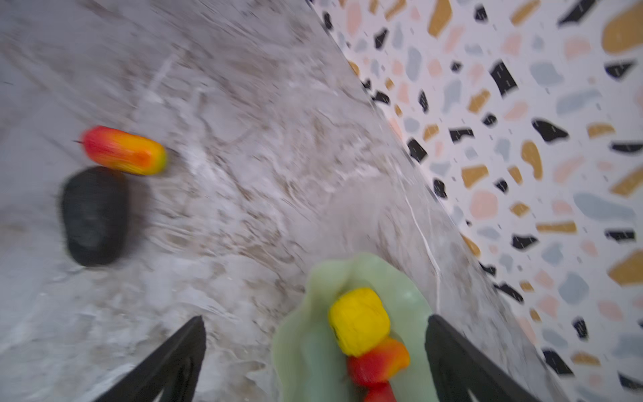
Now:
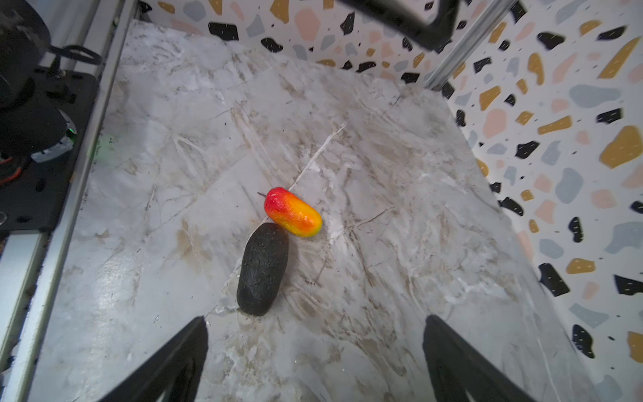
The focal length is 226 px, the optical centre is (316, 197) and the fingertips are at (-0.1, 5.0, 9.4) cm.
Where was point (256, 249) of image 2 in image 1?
[71, 197]
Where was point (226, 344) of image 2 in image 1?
[79, 304]
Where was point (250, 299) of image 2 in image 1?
[80, 249]
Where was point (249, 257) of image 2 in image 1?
[66, 208]
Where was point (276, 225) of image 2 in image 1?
[101, 168]
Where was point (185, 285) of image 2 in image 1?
out of view
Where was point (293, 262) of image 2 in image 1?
[146, 202]
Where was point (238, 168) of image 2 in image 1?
[37, 118]
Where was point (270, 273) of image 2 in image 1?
[99, 216]
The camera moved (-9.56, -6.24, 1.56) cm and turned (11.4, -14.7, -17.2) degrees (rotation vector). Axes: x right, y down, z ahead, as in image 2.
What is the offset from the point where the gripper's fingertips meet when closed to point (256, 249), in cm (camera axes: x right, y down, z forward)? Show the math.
In image 1: (71, 197)
Lens distortion: small
Corrected for the turn = (71, 197) rotated by (-11.4, 14.7, 17.2) degrees = (175, 187)
Disparity in x = 175 − 256 = -81 px
Pixels from centre = 175 − 316 = -141 px
Depth = (focal length × move right − pixels from centre × move ahead) ÷ disparity = (226 × (-9.56) − (-141) × 1.56) ÷ (-81) = (-2160.56 − (-219.96)) ÷ (-81) = -1940.6 ÷ (-81) = 24.0 cm
Right of the camera ≈ -6.3 cm
Down from the camera ≈ 5.1 cm
Offset = (right, down, depth) − fingertips = (-6.3, 5.1, 24.0) − (-0.1, 5.0, 9.4) = (-6.2, 0.1, 14.6) cm
Between the fingers? no
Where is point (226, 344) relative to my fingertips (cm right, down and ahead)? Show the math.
In image 1: (79, 304)
Lens distortion: small
Corrected for the turn = (79, 304) rotated by (-11.4, 14.7, 17.2) degrees = (142, 274)
Disparity in x = 142 − 226 = -84 px
Pixels from centre = 142 − 316 = -174 px
Depth = (focal length × move right − pixels from centre × move ahead) ÷ disparity = (226 × (-9.56) − (-174) × 1.56) ÷ (-84) = (-2160.56 − (-271.44)) ÷ (-84) = -1889.12 ÷ (-84) = 22.5 cm
Right of the camera ≈ -8.9 cm
Down from the camera ≈ 13.7 cm
Offset = (right, down, depth) − fingertips = (-8.9, 13.7, 22.5) − (-0.1, 5.0, 9.4) = (-8.8, 8.7, 13.1) cm
Between the fingers? no
